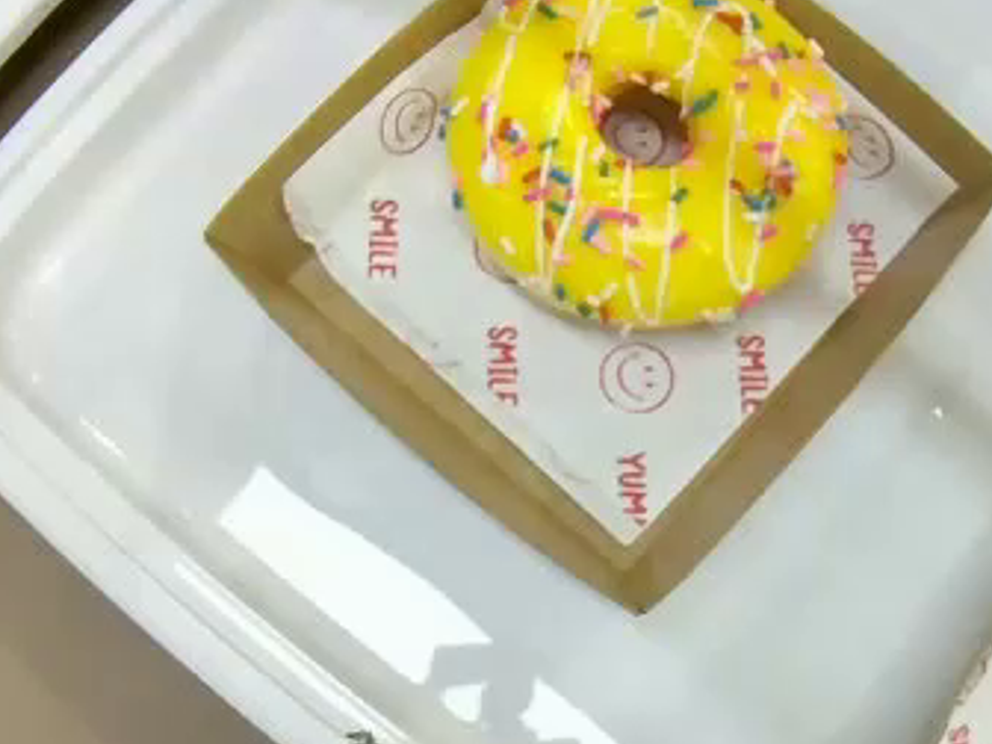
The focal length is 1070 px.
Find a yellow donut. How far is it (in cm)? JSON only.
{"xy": [627, 240], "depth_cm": 22.8}
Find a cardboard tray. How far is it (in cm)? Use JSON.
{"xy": [252, 231], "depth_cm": 22.8}
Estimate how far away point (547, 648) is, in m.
0.24
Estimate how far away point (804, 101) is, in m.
0.23
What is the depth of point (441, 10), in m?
0.24
